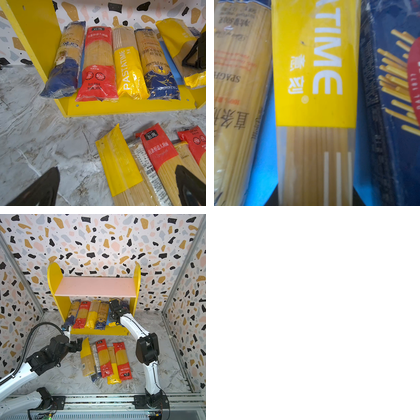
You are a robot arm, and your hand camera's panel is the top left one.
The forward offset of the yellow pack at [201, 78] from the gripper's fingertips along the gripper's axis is 20.9 cm.
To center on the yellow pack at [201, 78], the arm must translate right.
